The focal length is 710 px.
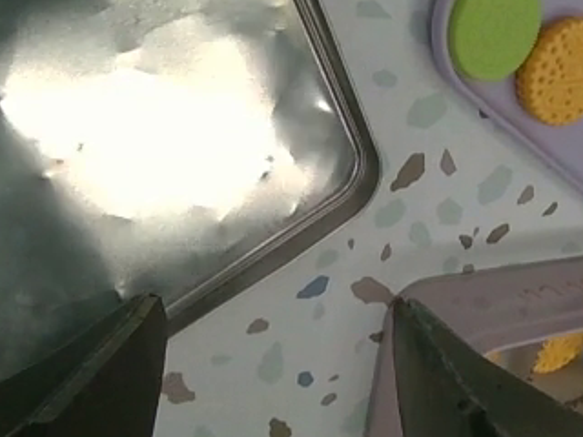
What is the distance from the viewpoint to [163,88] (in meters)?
0.248

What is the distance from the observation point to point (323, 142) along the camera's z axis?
0.283m

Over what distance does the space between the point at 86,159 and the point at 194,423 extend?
0.443ft

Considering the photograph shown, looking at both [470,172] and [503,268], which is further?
[503,268]

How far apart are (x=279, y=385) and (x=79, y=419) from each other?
9.50 inches

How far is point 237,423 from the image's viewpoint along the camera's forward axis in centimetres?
32.9

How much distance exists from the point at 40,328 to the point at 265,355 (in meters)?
0.098

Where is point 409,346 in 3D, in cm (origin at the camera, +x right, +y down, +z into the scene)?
(2.1, 2.3, 12.6)

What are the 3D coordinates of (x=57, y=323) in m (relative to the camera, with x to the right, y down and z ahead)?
(-0.088, 0.039, 0.271)

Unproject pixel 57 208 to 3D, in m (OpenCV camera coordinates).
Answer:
(-0.082, -0.004, 0.252)

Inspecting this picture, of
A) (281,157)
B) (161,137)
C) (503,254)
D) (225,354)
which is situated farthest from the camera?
(503,254)

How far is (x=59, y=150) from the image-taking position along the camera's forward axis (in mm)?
243

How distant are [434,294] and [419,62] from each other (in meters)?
0.108

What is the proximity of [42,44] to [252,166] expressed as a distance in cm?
8.8

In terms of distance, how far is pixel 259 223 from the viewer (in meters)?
0.287

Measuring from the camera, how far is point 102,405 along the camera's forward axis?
105 mm

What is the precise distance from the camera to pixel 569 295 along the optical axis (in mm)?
336

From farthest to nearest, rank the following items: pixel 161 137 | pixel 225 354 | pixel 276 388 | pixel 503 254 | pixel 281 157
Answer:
pixel 503 254
pixel 276 388
pixel 225 354
pixel 281 157
pixel 161 137

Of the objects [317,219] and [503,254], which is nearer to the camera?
[317,219]

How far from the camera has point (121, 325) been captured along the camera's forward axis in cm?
12.5

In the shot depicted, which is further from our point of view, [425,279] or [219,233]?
[425,279]

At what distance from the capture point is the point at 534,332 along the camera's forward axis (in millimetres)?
303

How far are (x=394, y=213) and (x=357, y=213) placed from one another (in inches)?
0.85
